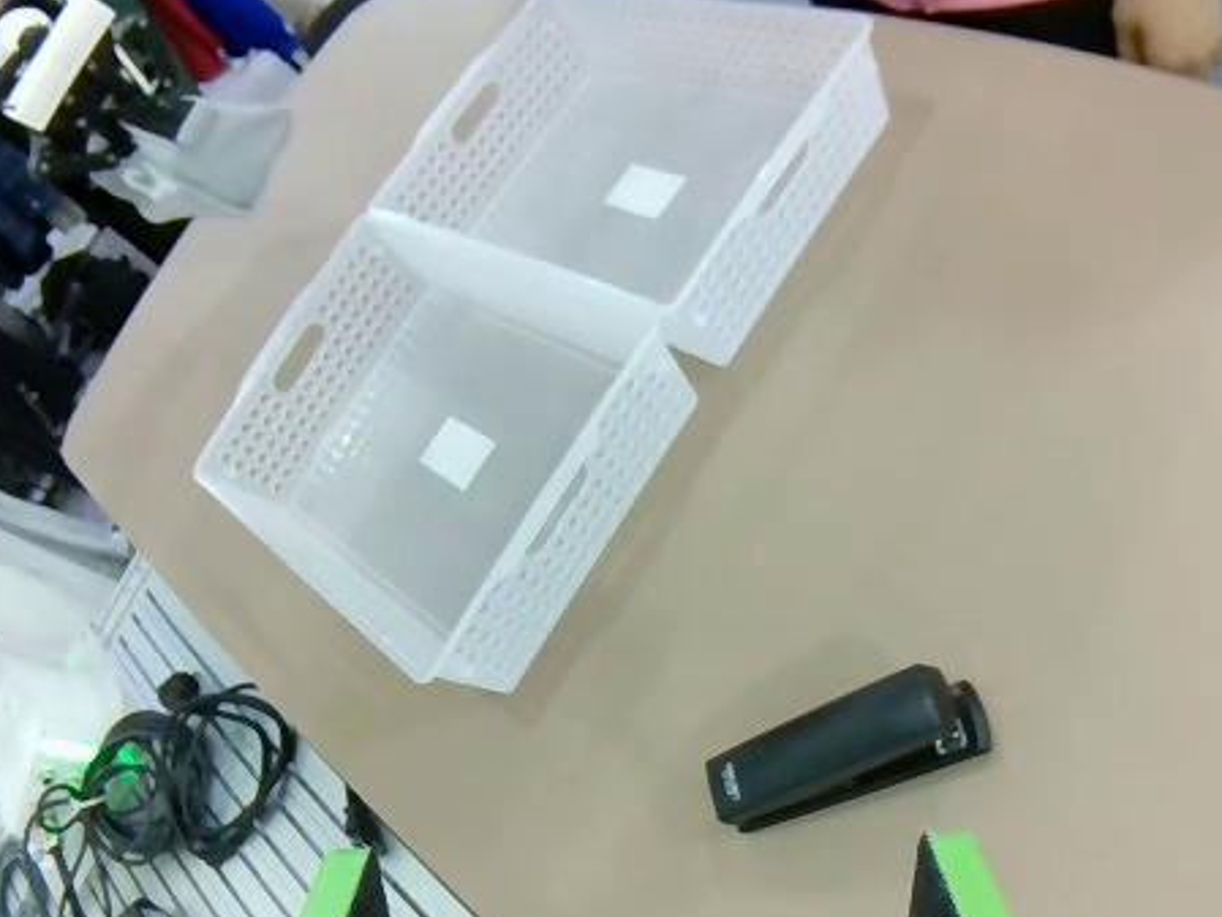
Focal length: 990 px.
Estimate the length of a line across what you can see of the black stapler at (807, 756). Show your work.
True span: about 12.0 cm
Endpoints: (711, 789), (977, 700)
Span in pixels = sqrt((977 - 711)^2 + (789 - 700)^2) = 280 px
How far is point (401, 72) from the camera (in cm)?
82.5
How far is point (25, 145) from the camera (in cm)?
145.3
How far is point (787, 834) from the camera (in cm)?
43.2
